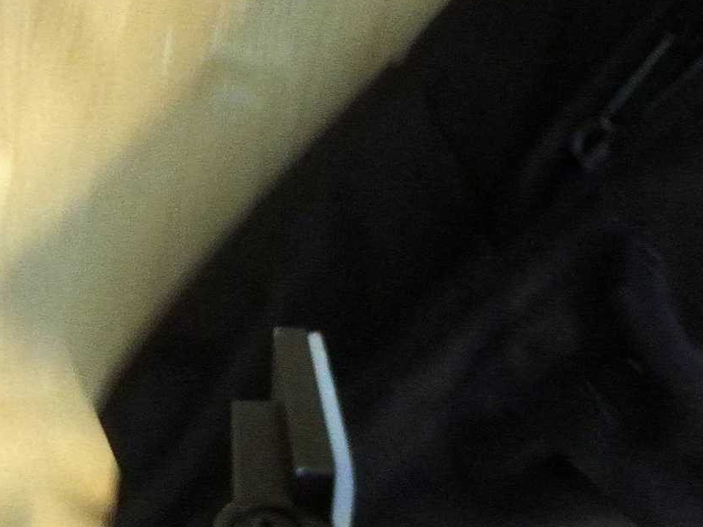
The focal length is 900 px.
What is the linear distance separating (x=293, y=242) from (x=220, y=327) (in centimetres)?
4.2

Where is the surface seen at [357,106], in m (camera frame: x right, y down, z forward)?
(0.001, -0.053, 0.309)

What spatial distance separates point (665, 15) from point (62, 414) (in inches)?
9.57

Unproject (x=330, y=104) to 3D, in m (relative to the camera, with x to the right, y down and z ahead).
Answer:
(-0.008, -0.055, 0.316)

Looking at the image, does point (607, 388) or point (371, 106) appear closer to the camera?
point (607, 388)

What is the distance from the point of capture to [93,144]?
0.296 metres

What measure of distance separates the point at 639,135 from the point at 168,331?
0.168 metres

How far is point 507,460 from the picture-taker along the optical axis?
285mm

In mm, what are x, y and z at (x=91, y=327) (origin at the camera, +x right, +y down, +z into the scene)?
(-96, 24, 323)

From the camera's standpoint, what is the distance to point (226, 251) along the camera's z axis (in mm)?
320

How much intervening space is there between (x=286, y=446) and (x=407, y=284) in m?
0.183

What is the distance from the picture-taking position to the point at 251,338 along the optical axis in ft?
1.021

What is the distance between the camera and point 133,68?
290mm

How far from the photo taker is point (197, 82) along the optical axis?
0.299 meters

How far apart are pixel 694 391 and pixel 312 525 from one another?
191mm

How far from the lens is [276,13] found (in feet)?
0.977

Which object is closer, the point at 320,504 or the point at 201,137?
the point at 320,504

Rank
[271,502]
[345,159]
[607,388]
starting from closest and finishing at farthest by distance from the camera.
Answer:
[271,502] < [607,388] < [345,159]

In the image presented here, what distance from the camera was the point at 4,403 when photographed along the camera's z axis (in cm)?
32.4

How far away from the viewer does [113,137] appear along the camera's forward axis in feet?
0.976

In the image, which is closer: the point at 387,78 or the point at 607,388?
the point at 607,388

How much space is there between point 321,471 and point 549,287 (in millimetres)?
178

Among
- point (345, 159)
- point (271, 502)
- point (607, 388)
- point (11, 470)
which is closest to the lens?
point (271, 502)
